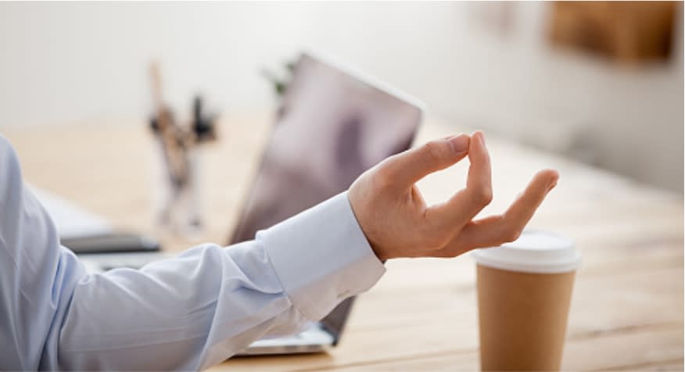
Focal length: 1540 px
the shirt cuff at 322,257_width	0.08 m
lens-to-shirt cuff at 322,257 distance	1.22 m
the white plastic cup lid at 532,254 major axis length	0.09 m
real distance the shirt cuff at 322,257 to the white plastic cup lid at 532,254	0.23 m
